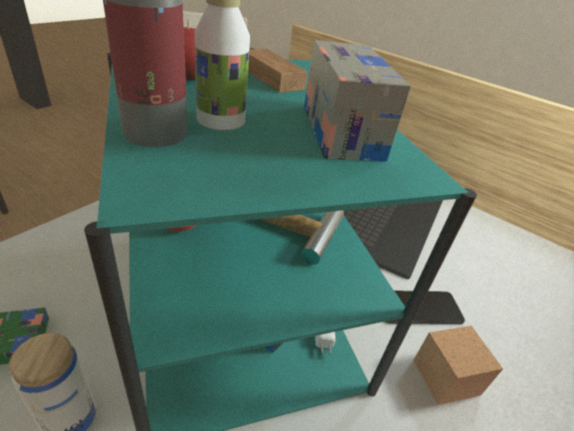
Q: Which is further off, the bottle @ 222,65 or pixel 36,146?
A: pixel 36,146
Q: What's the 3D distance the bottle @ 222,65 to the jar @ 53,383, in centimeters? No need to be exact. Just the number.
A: 37
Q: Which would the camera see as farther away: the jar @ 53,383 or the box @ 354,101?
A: jar
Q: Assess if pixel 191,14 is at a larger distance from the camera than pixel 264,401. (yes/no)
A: Yes.
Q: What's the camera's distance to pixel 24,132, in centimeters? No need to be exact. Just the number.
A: 238
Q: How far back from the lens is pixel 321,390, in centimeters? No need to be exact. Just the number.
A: 56
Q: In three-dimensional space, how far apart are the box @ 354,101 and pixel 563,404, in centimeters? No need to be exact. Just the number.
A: 59
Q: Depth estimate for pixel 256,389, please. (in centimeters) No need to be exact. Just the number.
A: 55
